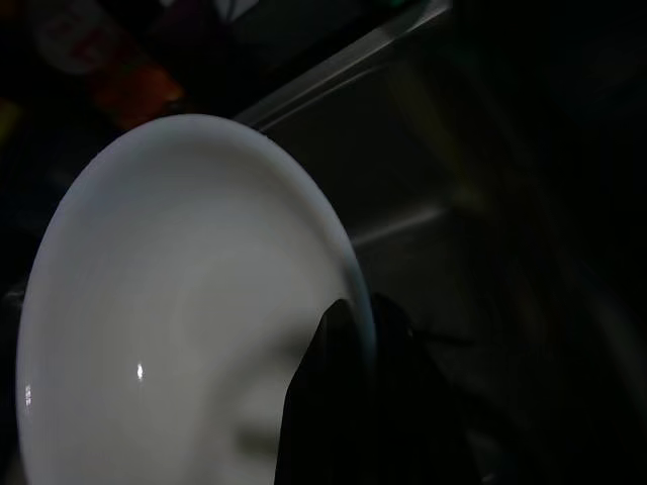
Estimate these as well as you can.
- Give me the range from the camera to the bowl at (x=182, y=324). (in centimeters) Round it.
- roughly 15 centimeters
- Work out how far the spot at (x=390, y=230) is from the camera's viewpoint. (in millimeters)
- roughly 514 millimeters
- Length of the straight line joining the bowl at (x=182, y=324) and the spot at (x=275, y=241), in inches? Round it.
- roughly 2 inches
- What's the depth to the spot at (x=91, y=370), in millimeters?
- roughly 149 millimeters
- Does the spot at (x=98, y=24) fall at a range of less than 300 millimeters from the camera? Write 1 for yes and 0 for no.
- 0
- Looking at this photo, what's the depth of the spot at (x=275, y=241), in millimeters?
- roughly 126 millimeters
